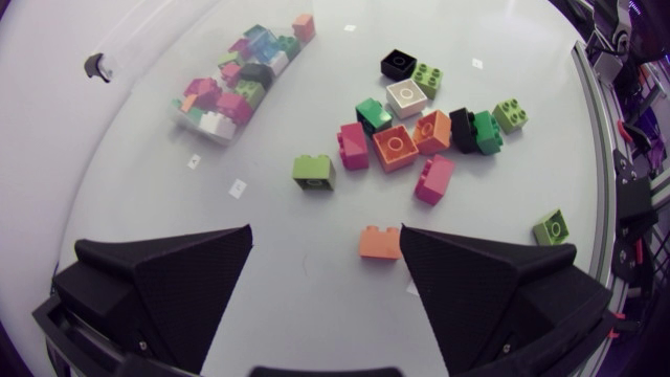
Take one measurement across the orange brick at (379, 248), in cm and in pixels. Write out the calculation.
True size ≈ 2.2 cm
Edges: (379, 259), (381, 229)
Size in pixels = √((381 − 379)² + (259 − 229)²) = 30 px
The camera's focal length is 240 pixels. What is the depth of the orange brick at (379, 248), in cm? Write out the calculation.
Distance from the camera = focal length × true size ÷ size in pixels = 240 × 2.2 ÷ 30 = 17.6 cm
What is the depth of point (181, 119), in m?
0.263
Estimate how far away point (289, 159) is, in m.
0.242
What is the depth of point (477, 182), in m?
0.194
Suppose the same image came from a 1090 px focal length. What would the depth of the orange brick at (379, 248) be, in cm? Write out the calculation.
Distance from the camera = focal length × true size ÷ size in pixels = 1090 × 2.2 ÷ 30 = 79.9 cm
